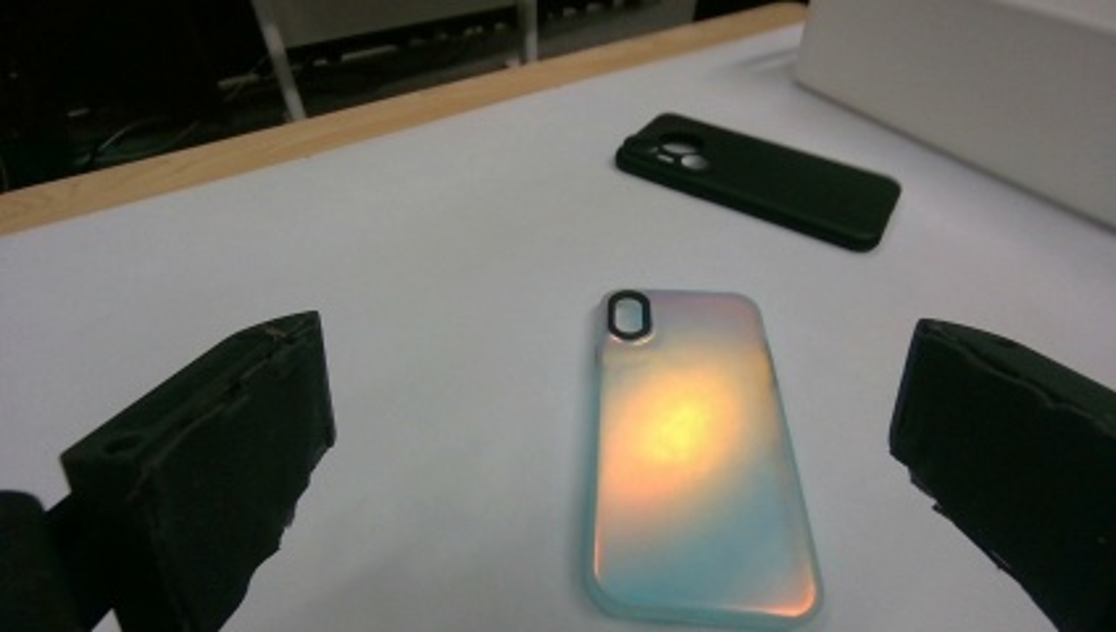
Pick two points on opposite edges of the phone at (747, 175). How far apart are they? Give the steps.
Physical size ≈ 16.3 cm
Endpoints: (627, 138), (889, 219)
Apparent size = √((889 − 627)² + (219 − 138)²) = 274 px
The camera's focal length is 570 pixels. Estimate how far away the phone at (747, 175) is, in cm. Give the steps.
Depth = focal length × physical size / apparent size = 570 × 16.3 / 274 = 33.9 cm
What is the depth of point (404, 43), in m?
2.055
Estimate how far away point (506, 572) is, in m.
0.191
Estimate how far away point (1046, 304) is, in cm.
28.6
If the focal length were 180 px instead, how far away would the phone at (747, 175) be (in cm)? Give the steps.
Depth = focal length × physical size / apparent size = 180 × 16.3 / 274 = 10.7 cm
